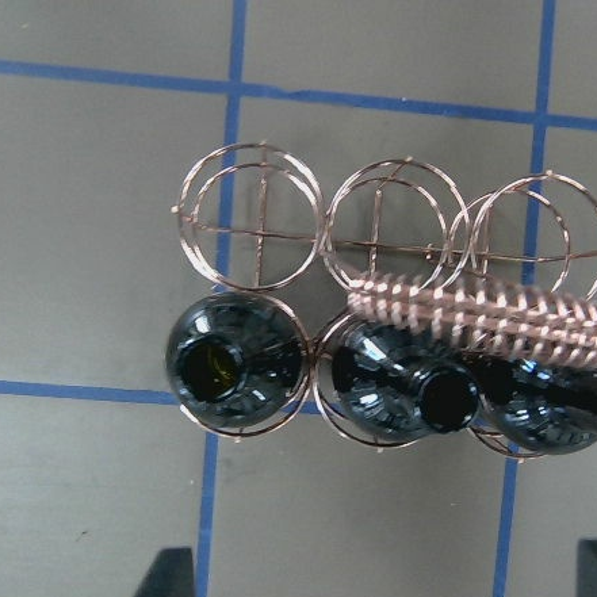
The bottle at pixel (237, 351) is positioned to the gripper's left.
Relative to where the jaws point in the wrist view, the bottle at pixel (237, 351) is four centimetres up.
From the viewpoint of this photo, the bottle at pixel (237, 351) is twenty-three centimetres away.
